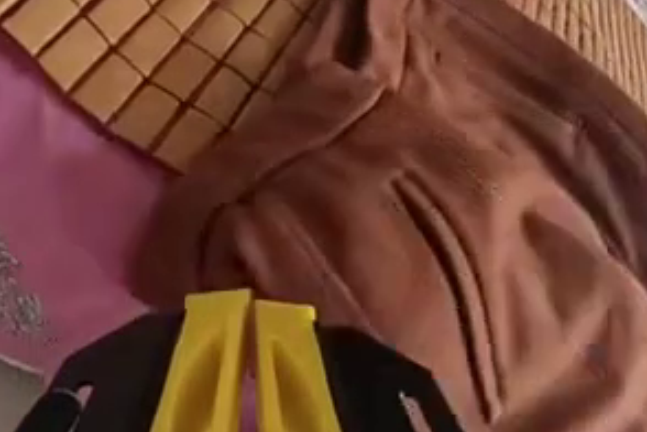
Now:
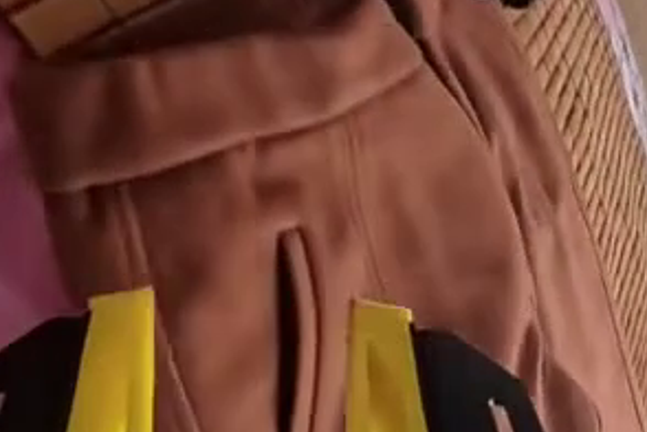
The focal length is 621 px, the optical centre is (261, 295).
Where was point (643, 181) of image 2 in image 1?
out of view
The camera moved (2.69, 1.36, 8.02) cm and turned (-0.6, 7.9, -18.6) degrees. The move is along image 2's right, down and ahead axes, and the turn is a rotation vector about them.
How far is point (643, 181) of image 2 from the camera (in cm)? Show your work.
In image 1: out of view, so can't triangulate
Estimated depth ≈ 88.4 cm
